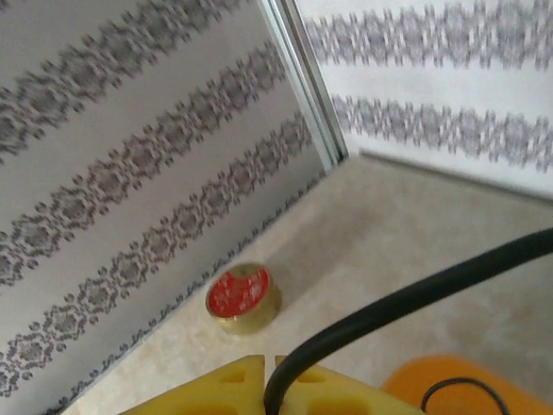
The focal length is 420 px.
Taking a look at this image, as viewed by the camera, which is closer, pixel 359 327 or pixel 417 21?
pixel 359 327

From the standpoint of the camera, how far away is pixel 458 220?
54.8 cm

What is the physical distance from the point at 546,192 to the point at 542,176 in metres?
0.02

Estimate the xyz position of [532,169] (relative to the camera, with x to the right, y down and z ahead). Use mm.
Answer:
(313, -46, 520)

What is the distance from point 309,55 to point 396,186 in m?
0.25

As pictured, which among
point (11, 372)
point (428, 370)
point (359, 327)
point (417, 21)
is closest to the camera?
point (359, 327)

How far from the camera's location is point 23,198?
52.7 cm

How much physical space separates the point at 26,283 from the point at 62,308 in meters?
0.07

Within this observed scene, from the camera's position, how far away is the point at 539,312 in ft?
1.38

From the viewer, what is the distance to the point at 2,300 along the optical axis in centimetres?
54.4

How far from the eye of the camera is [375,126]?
69.1 centimetres

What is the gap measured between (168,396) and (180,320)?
0.57 metres

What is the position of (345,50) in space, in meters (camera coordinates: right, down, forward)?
(0.102, -0.233, 0.632)

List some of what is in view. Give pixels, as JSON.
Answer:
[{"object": "black cable", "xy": [423, 292]}]

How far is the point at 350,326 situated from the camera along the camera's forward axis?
67 millimetres

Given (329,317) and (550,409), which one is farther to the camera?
(329,317)

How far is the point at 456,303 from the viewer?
0.46 m

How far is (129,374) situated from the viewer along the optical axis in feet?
1.88
